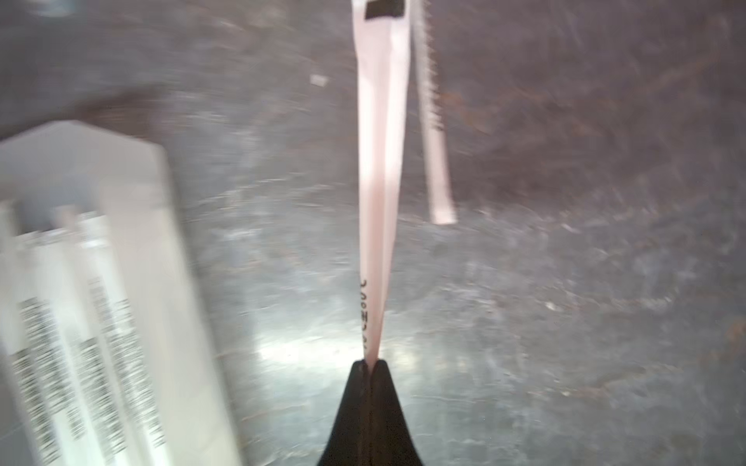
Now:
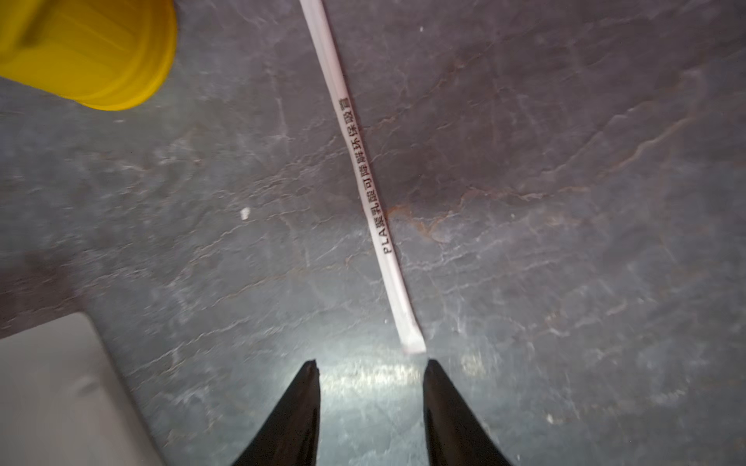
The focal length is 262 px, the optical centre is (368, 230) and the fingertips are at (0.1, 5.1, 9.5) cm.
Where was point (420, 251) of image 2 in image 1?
[463, 137]
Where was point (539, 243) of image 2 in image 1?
[566, 146]
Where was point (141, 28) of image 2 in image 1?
out of view
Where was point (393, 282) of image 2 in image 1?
[438, 155]
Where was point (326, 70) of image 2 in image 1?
out of view
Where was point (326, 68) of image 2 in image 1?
out of view
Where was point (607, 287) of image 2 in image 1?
[618, 194]
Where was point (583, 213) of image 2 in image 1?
[608, 125]
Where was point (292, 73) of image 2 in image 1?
out of view
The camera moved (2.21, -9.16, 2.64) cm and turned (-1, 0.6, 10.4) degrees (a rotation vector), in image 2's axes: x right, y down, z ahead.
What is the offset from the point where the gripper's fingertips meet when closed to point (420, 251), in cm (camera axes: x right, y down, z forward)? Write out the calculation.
Match in image 1: (463, 137)
Lens distortion: small
Without the rotation = (463, 137) rotated by (1, -0.6, -10.4) degrees = (442, 117)
Parallax in y = 117 − 251 = -134 px
Pixels from centre = 117 − 230 = -113 px
Depth = (focal length × move down − pixels from centre × move ahead) ÷ parallax = (262 × (-9.16) − (-113) × 2.64) ÷ (-134) = (-2399.92 − (-298.32)) ÷ (-134) = -2101.6 ÷ (-134) = 15.7 cm
Right of the camera = (x − centre x) × depth ÷ focal length = (420 − 368) × 15.7 ÷ 262 = 3.1 cm
Down from the camera = (y − centre y) × depth ÷ focal length = (251 − 230) × 15.7 ÷ 262 = 1.3 cm
Offset = (right, down, depth) − fingertips = (3.1, 1.3, 15.7) − (0.1, 5.1, 9.5) = (3.0, -3.8, 6.2) cm
Would the fingertips close on that exact spot? no
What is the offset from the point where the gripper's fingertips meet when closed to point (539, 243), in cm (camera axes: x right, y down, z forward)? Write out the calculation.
Match in image 1: (566, 146)
Lens distortion: small
Without the rotation = (566, 146) rotated by (1, -0.6, -10.4) degrees = (544, 107)
Parallax in y = 107 − 243 = -136 px
Pixels from centre = 107 − 230 = -123 px
Depth = (focal length × move down − pixels from centre × move ahead) ÷ parallax = (262 × (-9.16) − (-123) × 2.64) ÷ (-136) = (-2399.92 − (-324.72)) ÷ (-136) = -2075.2 ÷ (-136) = 15.3 cm
Right of the camera = (x − centre x) × depth ÷ focal length = (539 − 368) × 15.3 ÷ 262 = 10.0 cm
Down from the camera = (y − centre y) × depth ÷ focal length = (243 − 230) × 15.3 ÷ 262 = 0.8 cm
Offset = (right, down, depth) − fingertips = (10.0, 0.8, 15.3) − (0.1, 5.1, 9.5) = (9.9, -4.3, 5.8) cm
Would the fingertips close on that exact spot? no
